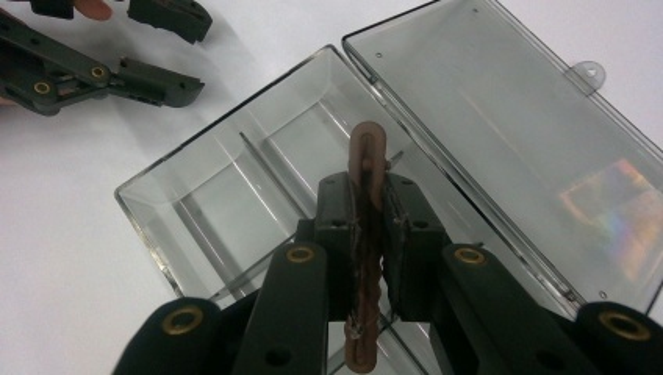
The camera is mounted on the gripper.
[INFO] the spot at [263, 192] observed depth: 19 cm.
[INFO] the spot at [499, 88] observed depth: 21 cm.
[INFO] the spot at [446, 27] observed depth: 22 cm.
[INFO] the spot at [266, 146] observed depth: 20 cm.
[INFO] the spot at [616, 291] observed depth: 18 cm.
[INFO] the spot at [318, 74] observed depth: 18 cm.
